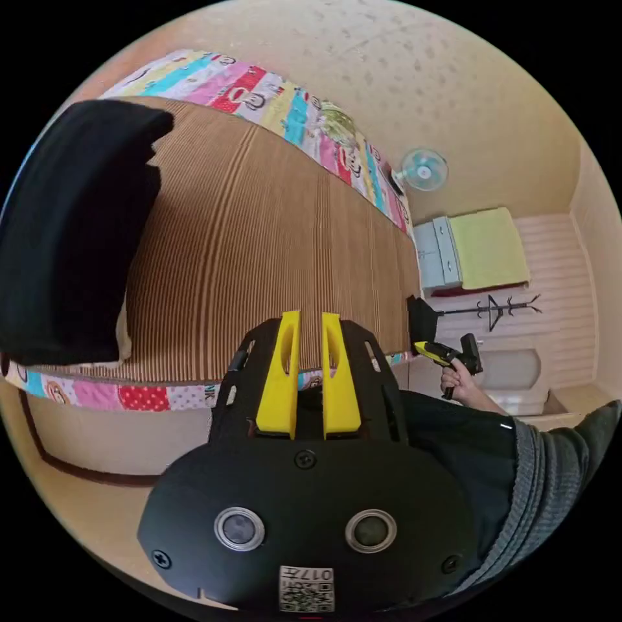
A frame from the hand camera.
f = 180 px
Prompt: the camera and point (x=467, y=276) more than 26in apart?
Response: Yep.

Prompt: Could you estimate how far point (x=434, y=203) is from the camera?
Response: 1.602m.

